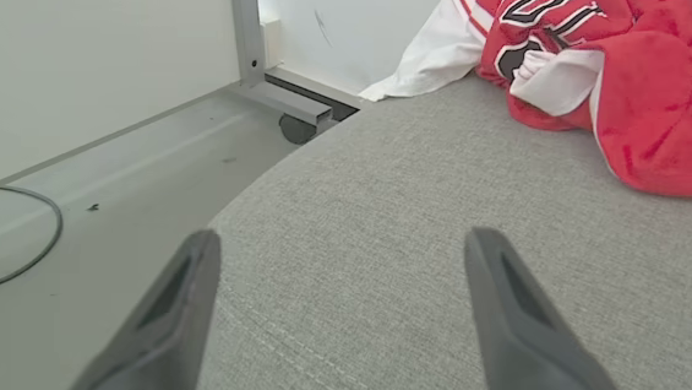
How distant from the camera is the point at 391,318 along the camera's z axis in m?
0.268

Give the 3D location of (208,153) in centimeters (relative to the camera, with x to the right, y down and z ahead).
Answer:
(-25.0, -7.3, 108.1)

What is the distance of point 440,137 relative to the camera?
14.73 inches

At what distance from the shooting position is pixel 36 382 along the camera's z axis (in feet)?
2.073

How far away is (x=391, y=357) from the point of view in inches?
10.06

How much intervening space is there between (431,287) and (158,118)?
0.823 meters

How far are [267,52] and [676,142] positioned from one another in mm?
944

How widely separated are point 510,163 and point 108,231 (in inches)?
27.56

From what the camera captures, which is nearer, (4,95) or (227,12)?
(4,95)

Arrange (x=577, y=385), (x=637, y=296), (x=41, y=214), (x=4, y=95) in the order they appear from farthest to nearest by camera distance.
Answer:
(x=41, y=214)
(x=4, y=95)
(x=637, y=296)
(x=577, y=385)

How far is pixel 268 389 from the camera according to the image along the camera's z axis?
10.44 inches

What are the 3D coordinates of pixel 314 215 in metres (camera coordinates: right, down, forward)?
(-0.018, 0.012, 0.327)

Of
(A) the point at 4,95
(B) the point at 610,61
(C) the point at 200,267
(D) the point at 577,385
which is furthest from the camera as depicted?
(A) the point at 4,95

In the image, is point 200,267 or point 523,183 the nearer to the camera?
point 200,267

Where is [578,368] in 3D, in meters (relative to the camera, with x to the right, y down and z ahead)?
(0.030, 0.023, 0.076)

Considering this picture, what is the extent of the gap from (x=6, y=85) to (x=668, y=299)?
2.629 feet

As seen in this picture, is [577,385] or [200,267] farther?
[200,267]

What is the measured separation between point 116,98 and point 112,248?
0.765 ft

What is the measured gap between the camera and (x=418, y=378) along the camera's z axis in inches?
9.69

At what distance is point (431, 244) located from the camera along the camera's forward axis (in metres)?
0.296

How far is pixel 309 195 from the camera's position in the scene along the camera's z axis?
0.343 m

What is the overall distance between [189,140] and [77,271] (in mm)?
384

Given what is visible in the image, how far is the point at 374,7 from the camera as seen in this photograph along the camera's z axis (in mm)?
986
